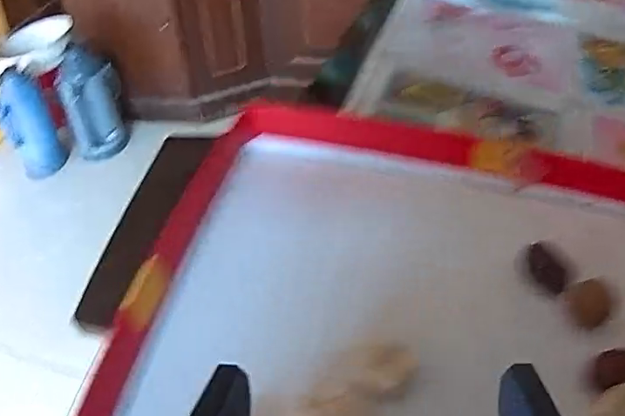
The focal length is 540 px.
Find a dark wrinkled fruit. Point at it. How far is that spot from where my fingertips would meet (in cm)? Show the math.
Where the fingertips would meet: at (369, 382), depth ≈ 13.1 cm
Dark wrinkled fruit: at (544, 264), depth ≈ 23.2 cm
Forward = object depth − fingertip depth = 23.2 − 13.1 = 10.1 cm
Right of the fingertips ≈ 7.8 cm
Down from the fingertips ≈ -2.5 cm
Straight-line distance = √(forward² + right² + down²) = √(10.1² + 7.8² + (-2.5)²) = 13.0 cm
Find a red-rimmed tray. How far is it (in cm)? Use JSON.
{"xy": [316, 232], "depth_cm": 25.2}
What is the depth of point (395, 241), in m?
0.251
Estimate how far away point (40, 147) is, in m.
1.361
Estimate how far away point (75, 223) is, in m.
1.308
